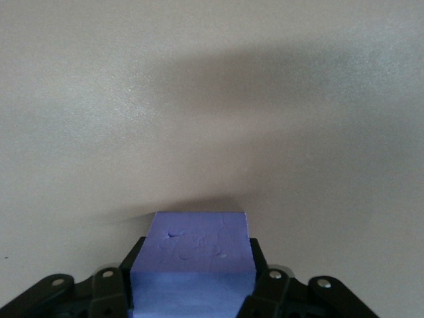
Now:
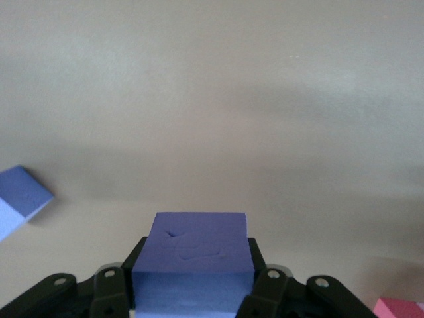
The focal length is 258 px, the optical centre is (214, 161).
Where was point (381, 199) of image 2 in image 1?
out of view
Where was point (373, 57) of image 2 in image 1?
out of view
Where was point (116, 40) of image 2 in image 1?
[276, 9]
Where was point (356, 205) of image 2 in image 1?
out of view
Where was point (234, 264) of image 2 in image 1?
moved
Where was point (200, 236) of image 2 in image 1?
moved
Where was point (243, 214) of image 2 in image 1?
moved
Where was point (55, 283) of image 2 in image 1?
on the gripper
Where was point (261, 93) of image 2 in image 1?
out of view
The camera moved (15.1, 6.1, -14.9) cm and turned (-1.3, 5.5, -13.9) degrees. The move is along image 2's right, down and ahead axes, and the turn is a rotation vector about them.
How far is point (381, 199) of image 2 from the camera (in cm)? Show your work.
Match in image 1: out of view, so can't triangulate
Depth by eye: about 36.1 cm
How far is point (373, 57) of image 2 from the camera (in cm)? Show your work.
Match in image 1: out of view, so can't triangulate
Depth by eye: about 30.5 cm
